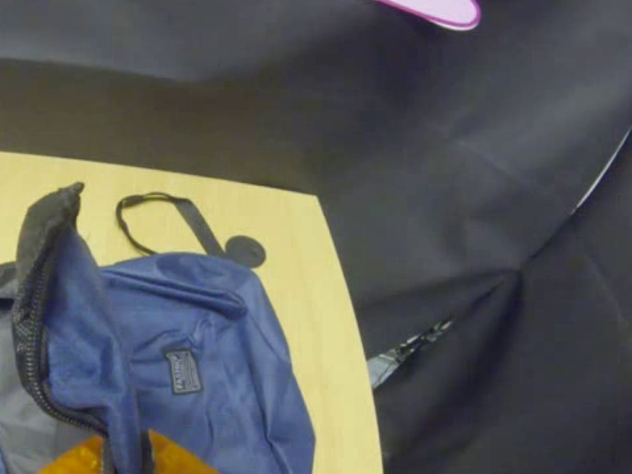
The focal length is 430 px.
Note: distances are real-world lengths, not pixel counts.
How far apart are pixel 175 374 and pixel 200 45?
0.395 metres

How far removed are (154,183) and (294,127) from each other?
218mm

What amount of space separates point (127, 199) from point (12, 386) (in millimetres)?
329

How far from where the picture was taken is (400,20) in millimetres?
444

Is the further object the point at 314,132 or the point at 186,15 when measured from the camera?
the point at 314,132

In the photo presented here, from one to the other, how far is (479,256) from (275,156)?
38.4 centimetres

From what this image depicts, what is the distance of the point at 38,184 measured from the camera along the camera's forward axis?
494mm

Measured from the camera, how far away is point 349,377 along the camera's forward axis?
1.606ft

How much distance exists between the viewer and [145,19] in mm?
400

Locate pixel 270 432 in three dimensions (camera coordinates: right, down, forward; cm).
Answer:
(-2.7, 18.7, 33.9)

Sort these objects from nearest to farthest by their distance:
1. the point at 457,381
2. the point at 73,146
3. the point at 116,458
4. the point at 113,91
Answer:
1. the point at 116,458
2. the point at 113,91
3. the point at 73,146
4. the point at 457,381

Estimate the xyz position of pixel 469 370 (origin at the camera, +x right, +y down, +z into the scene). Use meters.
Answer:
(0.337, 0.277, 0.815)

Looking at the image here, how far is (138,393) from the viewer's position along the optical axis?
1.063 ft

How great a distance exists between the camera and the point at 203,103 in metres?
0.505

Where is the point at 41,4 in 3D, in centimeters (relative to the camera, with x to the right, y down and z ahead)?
(-26.0, -31.3, 35.3)

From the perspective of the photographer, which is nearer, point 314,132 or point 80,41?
point 80,41

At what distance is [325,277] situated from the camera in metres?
0.590

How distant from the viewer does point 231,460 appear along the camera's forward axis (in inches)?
12.32

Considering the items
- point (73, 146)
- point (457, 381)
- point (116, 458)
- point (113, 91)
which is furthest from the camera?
point (457, 381)

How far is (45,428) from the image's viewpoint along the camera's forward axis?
0.832 ft

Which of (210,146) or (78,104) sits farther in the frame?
(210,146)

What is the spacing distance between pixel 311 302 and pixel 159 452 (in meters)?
0.435

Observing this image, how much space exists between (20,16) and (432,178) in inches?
23.08
